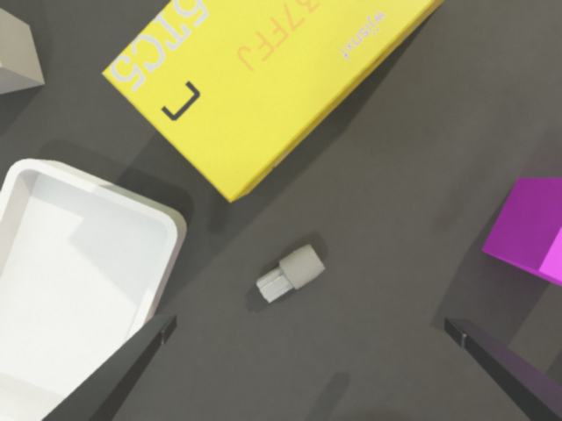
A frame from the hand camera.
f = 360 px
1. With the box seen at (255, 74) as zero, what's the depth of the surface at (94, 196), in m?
Around 0.072 meters
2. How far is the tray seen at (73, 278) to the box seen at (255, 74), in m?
Around 0.147 meters
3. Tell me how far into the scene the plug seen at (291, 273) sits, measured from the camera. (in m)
Around 0.176 meters
